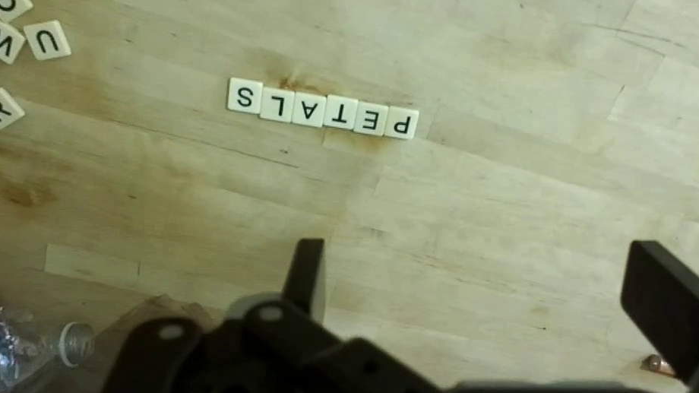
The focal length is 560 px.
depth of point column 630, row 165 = 0.361 m
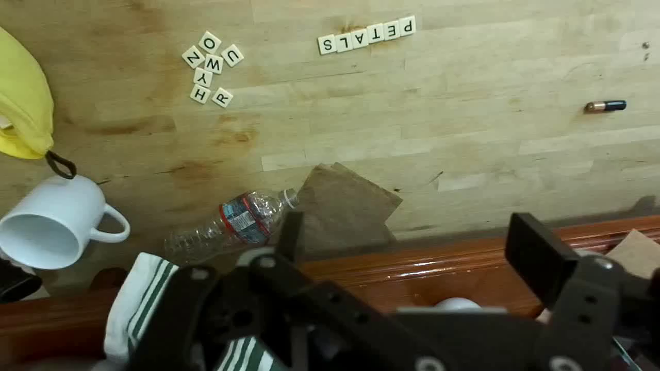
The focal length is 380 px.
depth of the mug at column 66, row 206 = 0.427 m
